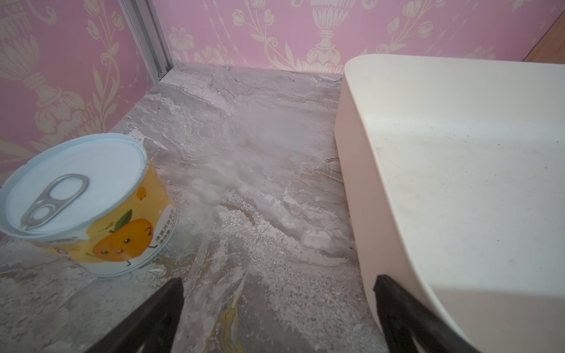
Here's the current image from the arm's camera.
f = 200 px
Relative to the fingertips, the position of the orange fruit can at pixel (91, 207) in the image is higher.
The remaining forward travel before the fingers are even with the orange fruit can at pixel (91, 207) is 2.7 cm.
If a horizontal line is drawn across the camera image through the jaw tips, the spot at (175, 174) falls above it.
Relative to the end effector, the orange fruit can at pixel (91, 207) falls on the left.
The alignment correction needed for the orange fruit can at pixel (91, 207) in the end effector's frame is 10.4 cm to the left and 2.3 cm up.
